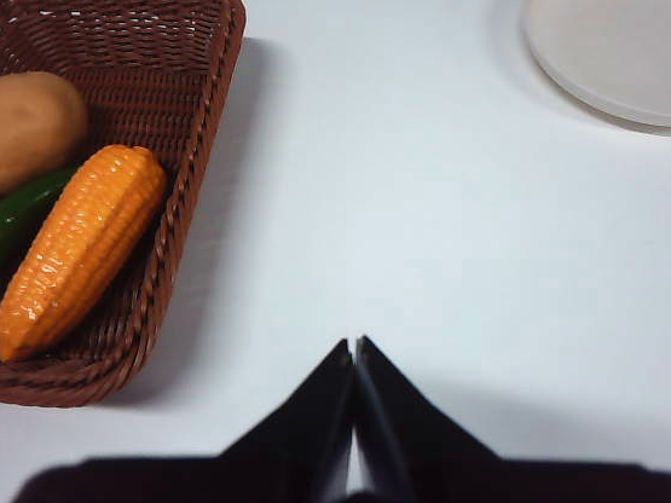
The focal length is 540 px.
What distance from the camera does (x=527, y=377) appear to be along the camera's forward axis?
300 mm

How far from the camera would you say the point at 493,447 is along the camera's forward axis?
285 millimetres

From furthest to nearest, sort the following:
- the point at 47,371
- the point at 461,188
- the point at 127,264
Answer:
the point at 461,188
the point at 127,264
the point at 47,371

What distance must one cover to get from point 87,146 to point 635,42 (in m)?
0.41

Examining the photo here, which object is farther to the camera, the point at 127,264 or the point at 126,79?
the point at 126,79

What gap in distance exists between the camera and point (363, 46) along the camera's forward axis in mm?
439

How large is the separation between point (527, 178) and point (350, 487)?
0.23 metres

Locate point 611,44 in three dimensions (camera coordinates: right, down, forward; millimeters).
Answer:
(214, -161, 416)

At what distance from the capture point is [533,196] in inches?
14.10

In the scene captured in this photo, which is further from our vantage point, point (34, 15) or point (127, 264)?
point (34, 15)

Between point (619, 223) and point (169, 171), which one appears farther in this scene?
point (169, 171)

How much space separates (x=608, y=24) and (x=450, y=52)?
12.8 centimetres

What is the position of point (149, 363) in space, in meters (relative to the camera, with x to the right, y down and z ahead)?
(-0.107, 0.065, 0.320)

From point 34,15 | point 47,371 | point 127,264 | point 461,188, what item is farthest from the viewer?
point 34,15

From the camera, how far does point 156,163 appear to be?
32.2 cm

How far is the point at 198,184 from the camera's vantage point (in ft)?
1.02

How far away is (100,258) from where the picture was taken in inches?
11.63

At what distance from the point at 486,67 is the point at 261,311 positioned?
0.26 meters

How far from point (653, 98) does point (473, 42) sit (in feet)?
0.46

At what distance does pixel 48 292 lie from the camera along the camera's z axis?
0.28 meters

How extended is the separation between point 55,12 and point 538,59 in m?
0.35

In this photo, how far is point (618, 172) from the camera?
363mm

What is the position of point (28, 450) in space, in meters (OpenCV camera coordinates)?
(-0.165, 0.107, 0.302)
